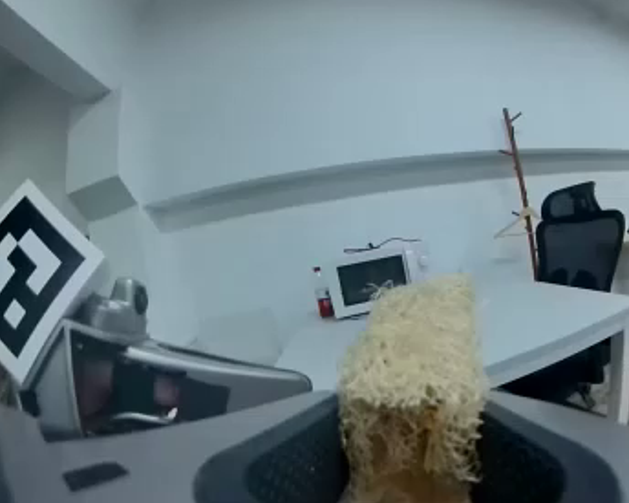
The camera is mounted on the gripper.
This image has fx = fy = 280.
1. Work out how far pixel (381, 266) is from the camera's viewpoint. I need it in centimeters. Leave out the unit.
107.5
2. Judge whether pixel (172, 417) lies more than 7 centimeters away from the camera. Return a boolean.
true
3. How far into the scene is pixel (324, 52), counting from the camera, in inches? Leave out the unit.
58.7
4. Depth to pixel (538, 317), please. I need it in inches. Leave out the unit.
21.5
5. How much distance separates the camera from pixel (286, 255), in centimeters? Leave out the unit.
161.1
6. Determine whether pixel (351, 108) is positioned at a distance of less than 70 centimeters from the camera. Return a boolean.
false
